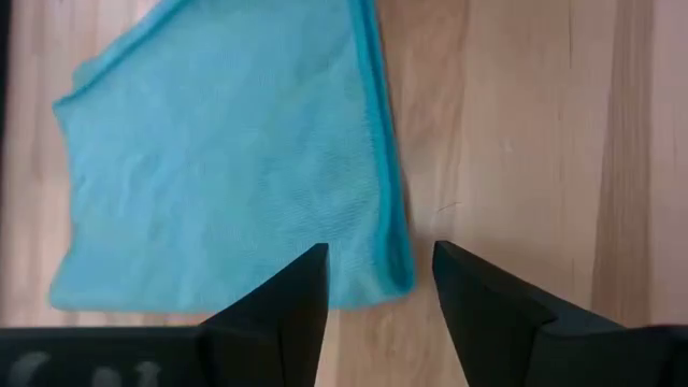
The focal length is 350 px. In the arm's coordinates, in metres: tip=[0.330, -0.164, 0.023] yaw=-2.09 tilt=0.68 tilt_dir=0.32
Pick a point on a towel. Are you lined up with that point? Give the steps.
Towel: at (223, 114)
Where the gripper would land if lowered vertically: (413, 251)
Offset right in the picture: about -0.110 m
Offset up in the picture: about 0.074 m
Picture right, in the arm's axes = (cos(yaw), sin(yaw)) = (cos(-2.09), sin(-2.09)) = (-0.496, -0.868)
Picture up, in the arm's axes = (-sin(yaw), cos(yaw)) = (0.868, -0.496)
Move = offset right * picture right + offset up * picture up = -0.110 * (-0.496, -0.868) + 0.074 * (0.868, -0.496) = (0.119, 0.059) m
New position = tip + move = (0.330, -0.164) + (0.119, 0.059) = (0.449, -0.105) m
Length of the move = sqrt(0.119^2 + 0.059^2) = 0.133 m
Lined up (within 0.02 m)? 0.133 >= 0.02, so no
